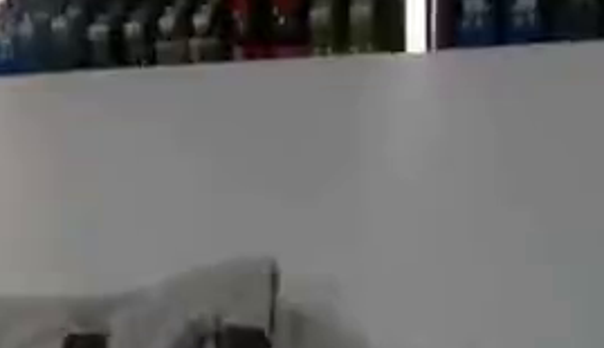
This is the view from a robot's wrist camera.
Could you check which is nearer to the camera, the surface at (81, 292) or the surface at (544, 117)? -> the surface at (81, 292)
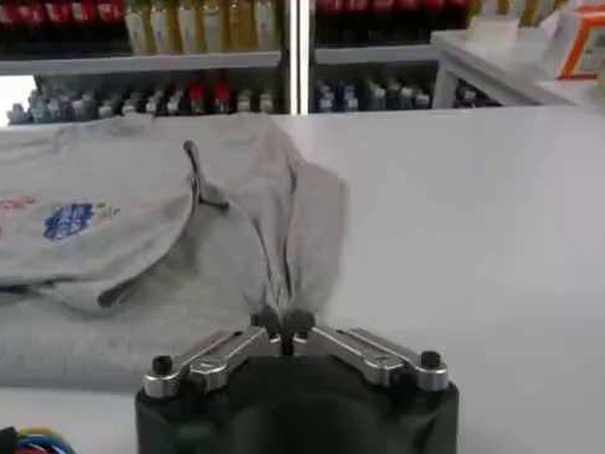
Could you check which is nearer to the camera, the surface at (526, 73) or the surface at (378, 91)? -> the surface at (526, 73)
